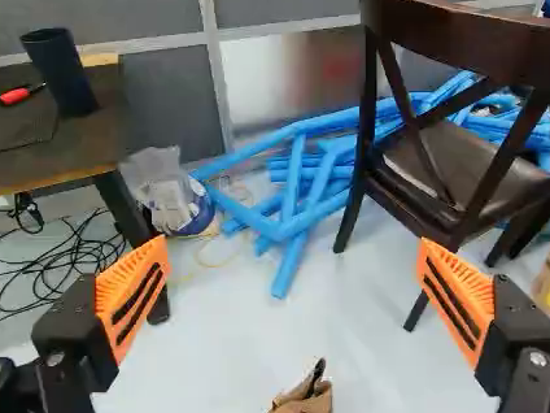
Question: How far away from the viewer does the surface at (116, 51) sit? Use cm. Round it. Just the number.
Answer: 103

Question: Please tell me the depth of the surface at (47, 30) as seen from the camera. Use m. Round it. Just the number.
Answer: 0.65

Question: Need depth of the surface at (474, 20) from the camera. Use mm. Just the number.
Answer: 382

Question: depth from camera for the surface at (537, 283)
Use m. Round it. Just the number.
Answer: 1.06

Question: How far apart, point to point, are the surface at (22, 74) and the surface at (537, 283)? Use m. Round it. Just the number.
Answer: 1.78

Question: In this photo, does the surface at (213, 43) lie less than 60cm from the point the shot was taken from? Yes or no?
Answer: No

